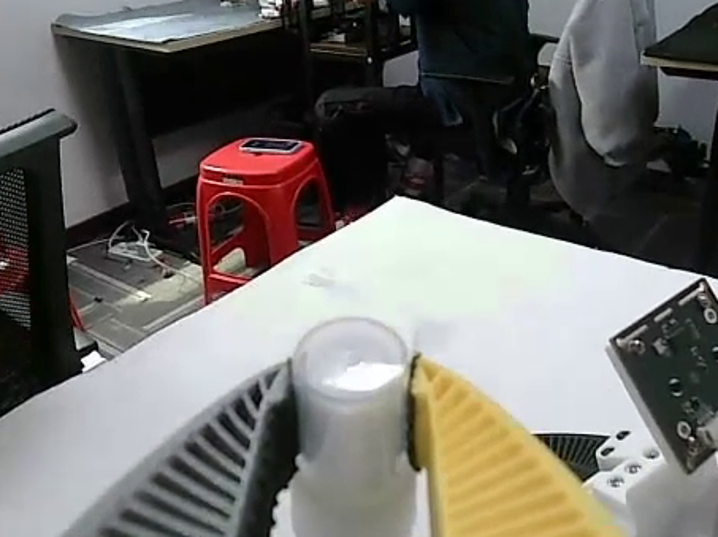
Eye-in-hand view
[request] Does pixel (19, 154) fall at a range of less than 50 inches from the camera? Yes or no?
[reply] yes
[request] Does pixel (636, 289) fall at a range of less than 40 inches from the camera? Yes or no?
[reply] yes
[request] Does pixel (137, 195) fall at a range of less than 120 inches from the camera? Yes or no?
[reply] yes
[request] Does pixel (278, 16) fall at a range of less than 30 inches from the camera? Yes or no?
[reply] no
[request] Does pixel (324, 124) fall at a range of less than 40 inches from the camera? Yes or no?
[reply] no
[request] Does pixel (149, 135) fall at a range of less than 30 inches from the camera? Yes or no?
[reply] no
